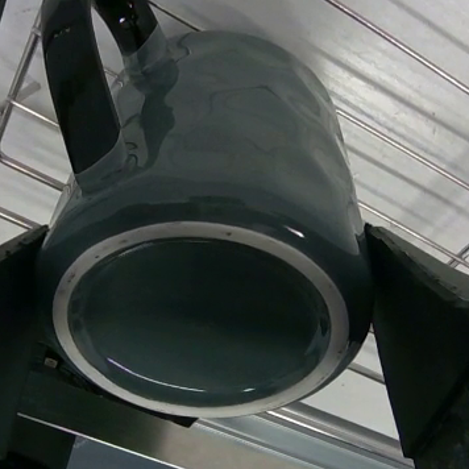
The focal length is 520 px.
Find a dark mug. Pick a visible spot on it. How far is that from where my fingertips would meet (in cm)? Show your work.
Where the fingertips would meet: at (203, 262), depth ≈ 14.8 cm
Dark mug: at (207, 289), depth ≈ 11.3 cm
Forward = object depth - fingertip depth = 11.3 - 14.8 = -3.5 cm
Right of the fingertips ≈ 0.3 cm
Down from the fingertips ≈ 0.0 cm
Distance = √(forward² + right² + down²) = √((-3.5)² + 0.3² + 0.0²) = 3.5 cm
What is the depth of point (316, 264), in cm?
10.9
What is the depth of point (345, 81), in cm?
20.7
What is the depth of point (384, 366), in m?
0.130
